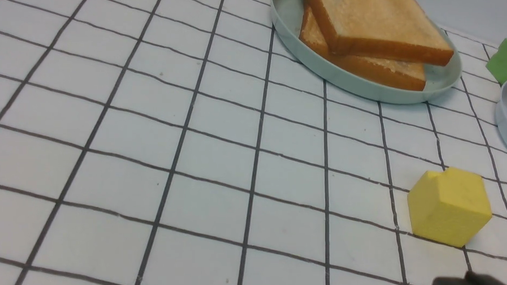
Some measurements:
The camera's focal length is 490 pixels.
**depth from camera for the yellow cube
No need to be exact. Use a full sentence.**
Seen from the camera, the yellow cube lies at a depth of 29 centimeters.

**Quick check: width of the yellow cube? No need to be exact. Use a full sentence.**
The yellow cube has a width of 5 centimeters.

